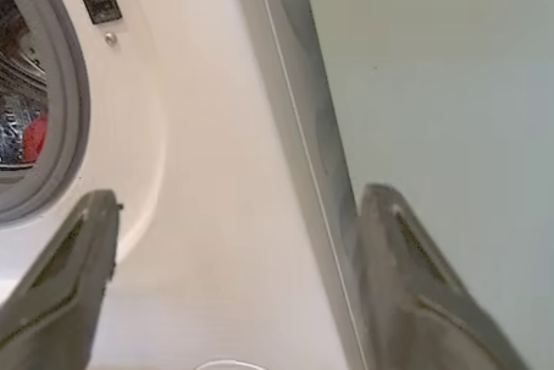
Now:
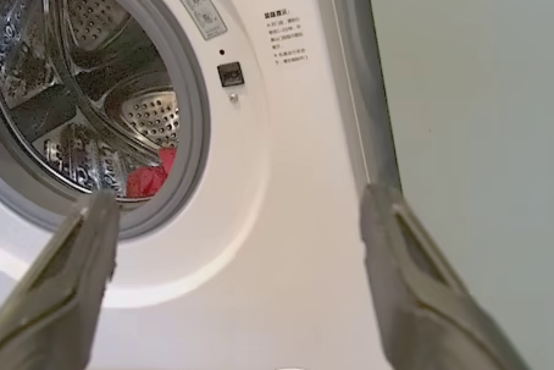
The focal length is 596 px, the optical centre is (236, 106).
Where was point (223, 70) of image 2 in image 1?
[91, 0]
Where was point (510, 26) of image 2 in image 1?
out of view
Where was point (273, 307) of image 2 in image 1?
[194, 294]
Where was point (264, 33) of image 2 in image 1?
out of view
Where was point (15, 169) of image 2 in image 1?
out of view
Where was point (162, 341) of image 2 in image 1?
hidden
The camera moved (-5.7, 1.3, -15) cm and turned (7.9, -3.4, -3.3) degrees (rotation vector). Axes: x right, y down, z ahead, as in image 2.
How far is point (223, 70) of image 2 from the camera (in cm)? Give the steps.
In image 1: (91, 0)
Lens distortion: small
Without the rotation = (91, 0) rotated by (-7.9, 3.4, 3.3) degrees = (134, 77)
Disparity in x = 134 - 223 = -89 px
Pixels from centre = 134 - 236 = -102 px
Depth = (focal length * move right - pixels from centre * move ahead) / disparity = (596 * (-5.7) - (-102) * (-15)) / (-89) = (-3397.2 - 1530) / (-89) = -4927.2 / (-89) = 55.4 cm
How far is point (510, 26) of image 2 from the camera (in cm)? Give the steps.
In image 1: out of view, so can't triangulate
Depth ~ 46.6 cm
